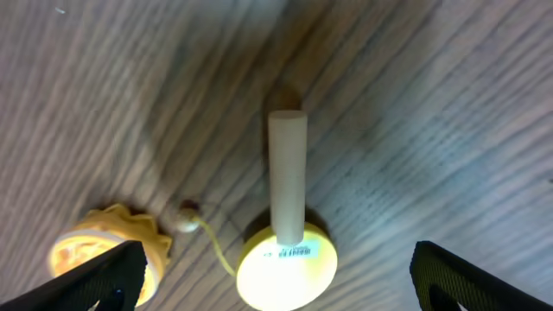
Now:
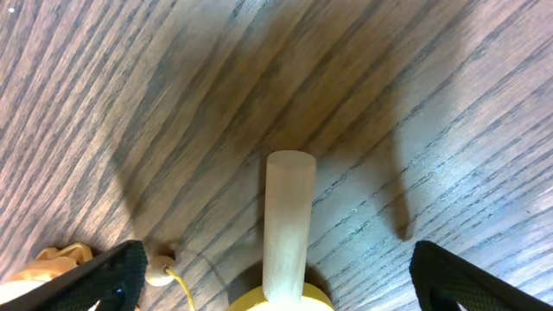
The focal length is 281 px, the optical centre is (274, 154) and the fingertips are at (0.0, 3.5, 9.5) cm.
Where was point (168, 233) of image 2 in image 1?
[191, 189]
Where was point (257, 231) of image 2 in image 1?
[264, 183]
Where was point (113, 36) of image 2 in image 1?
[141, 27]
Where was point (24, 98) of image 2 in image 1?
[72, 83]
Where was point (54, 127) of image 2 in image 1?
[96, 105]
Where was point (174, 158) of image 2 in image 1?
[194, 124]
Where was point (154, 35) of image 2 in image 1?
[173, 24]
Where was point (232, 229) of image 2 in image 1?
[243, 182]
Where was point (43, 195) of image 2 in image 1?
[89, 165]
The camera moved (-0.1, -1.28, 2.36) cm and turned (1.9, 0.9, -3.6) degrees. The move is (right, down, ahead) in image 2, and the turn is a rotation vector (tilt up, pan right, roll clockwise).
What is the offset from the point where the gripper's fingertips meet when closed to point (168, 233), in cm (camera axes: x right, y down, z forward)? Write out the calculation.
Match in image 1: (191, 189)
Lens distortion: small
Corrected for the turn = (191, 189) rotated by (-1.9, -0.9, 3.6) degrees = (183, 193)
Disparity in y = 193 - 233 = -40 px
Pixels from centre = 193 - 154 = 39 px
Depth = (focal length · move down - pixels from centre · move ahead) / disparity = (281 · (-1.28) - 39 · 2.36) / (-40) = (-359.68 - 92.04) / (-40) = -451.72 / (-40) = 11.3 cm
Right of the camera = (x - centre x) · depth / focal length = (168 - 274) · 11.3 / 281 = -4.3 cm
Down from the camera = (y - centre y) · depth / focal length = (233 - 154) · 11.3 / 281 = 3.2 cm
Offset = (right, down, depth) - fingertips = (-4.3, 3.2, 11.3) - (0.0, 3.5, 9.5) = (-4.3, -0.3, 1.8) cm
If I closed now, would that point be between the fingertips? no
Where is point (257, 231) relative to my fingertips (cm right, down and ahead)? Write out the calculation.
Match in image 1: (264, 183)
Lens distortion: small
Corrected for the turn = (264, 183) rotated by (-1.9, -0.9, 3.6) degrees = (257, 192)
Disparity in y = 192 - 231 = -39 px
Pixels from centre = 192 - 154 = 38 px
Depth = (focal length · move down - pixels from centre · move ahead) / disparity = (281 · (-1.28) - 38 · 2.36) / (-39) = (-359.68 - 89.68) / (-39) = -449.36 / (-39) = 11.5 cm
Right of the camera = (x - centre x) · depth / focal length = (257 - 274) · 11.5 / 281 = -0.7 cm
Down from the camera = (y - centre y) · depth / focal length = (231 - 154) · 11.5 / 281 = 3.2 cm
Offset = (right, down, depth) - fingertips = (-0.7, 3.2, 11.5) - (0.0, 3.5, 9.5) = (-0.7, -0.3, 2.0) cm
If I closed now, would that point be between the fingertips? no
